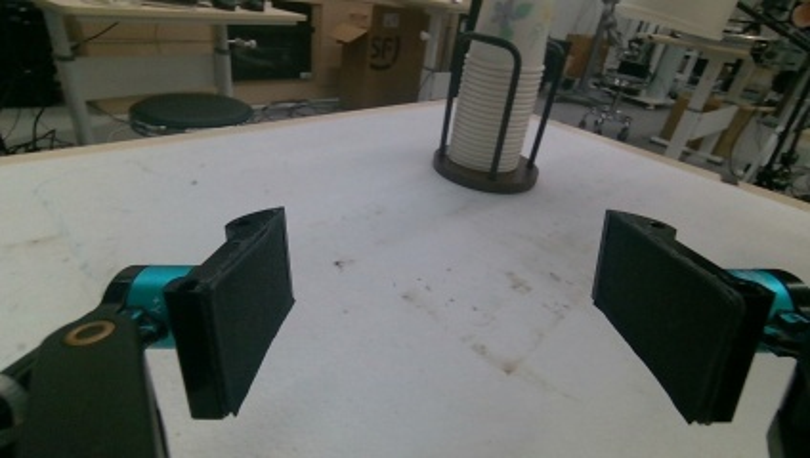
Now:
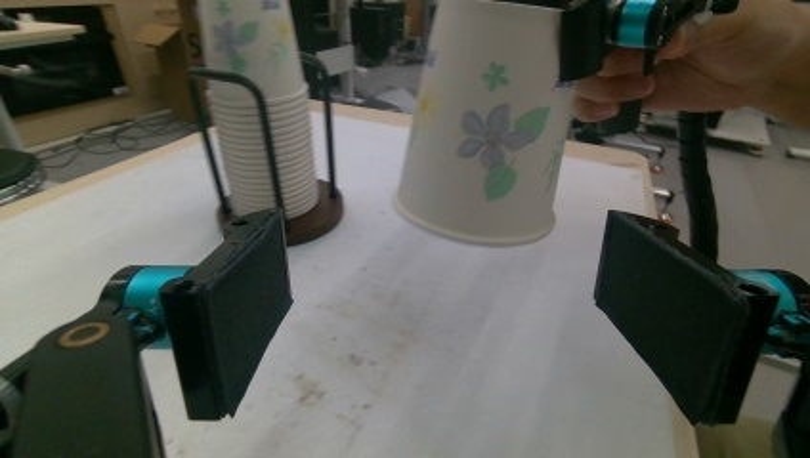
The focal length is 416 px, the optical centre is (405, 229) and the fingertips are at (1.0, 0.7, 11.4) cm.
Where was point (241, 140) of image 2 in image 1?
[486, 96]
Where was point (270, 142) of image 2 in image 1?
[511, 102]
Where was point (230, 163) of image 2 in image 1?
[466, 115]
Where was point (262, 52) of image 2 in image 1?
[528, 28]
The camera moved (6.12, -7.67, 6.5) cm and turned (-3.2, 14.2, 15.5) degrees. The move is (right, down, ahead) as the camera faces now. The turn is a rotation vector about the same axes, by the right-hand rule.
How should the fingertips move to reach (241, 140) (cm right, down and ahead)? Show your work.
Match in image 1: (486, 96)
Lens distortion: small
With the camera's turn undone = (486, 96) rotated by (3.2, -14.2, -15.5) degrees = (342, 68)
Parallax in x = 342 - 241 = 101 px
Pixels from centre = 342 - 405 = -63 px
Depth = (focal length * move right - pixels from centre * move ahead) / parallax = (416 * 6.12 - (-63) * 6.5) / 101 = (2545.92 - (-409.5)) / 101 = 2955.42 / 101 = 29.3 cm
Right of the camera = (x - centre x) * depth / focal length = (241 - 405) * 29.3 / 416 = -11.6 cm
Down from the camera = (y - centre y) * depth / focal length = (140 - 229) * 29.3 / 416 = -6.3 cm
From the fingertips = (right, down, depth) - fingertips = (-11.6, -6.3, 29.3) - (1.0, 0.7, 11.4) = (-12.6, -7.0, 17.9) cm
Between the fingers? no
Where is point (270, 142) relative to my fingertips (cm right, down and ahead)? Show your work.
Match in image 1: (511, 102)
Lens distortion: small
With the camera's turn undone = (511, 102) rotated by (3.2, -14.2, -15.5) degrees = (367, 69)
Parallax in x = 367 - 270 = 97 px
Pixels from centre = 367 - 405 = -38 px
Depth = (focal length * move right - pixels from centre * move ahead) / parallax = (416 * 6.12 - (-38) * 6.5) / 97 = (2545.92 - (-247)) / 97 = 2792.92 / 97 = 28.8 cm
Right of the camera = (x - centre x) * depth / focal length = (270 - 405) * 28.8 / 416 = -9.3 cm
Down from the camera = (y - centre y) * depth / focal length = (142 - 229) * 28.8 / 416 = -6.0 cm
From the fingertips = (right, down, depth) - fingertips = (-9.3, -6.0, 28.8) - (1.0, 0.7, 11.4) = (-10.3, -6.7, 17.4) cm
Between the fingers? no
